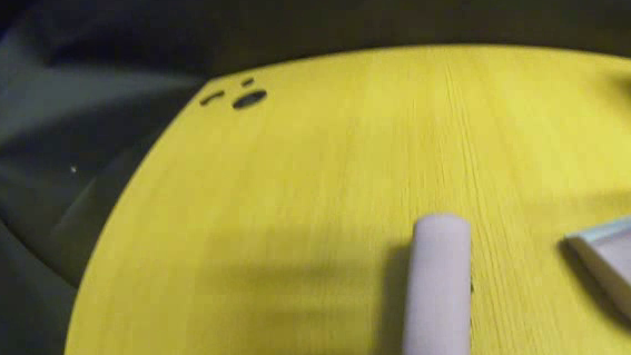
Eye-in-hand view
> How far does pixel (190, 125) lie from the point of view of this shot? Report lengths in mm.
479 mm or so.
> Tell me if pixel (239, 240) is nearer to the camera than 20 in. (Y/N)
Y.
